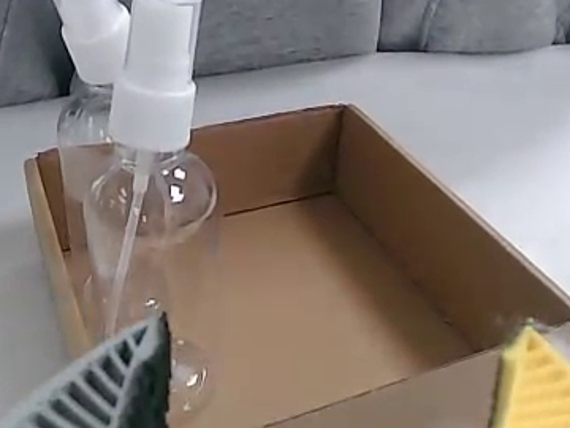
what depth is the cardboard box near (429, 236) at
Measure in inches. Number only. 13.3
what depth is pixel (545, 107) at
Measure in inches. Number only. 19.5
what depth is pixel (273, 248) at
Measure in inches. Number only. 14.8
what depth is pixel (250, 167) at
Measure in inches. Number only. 15.3
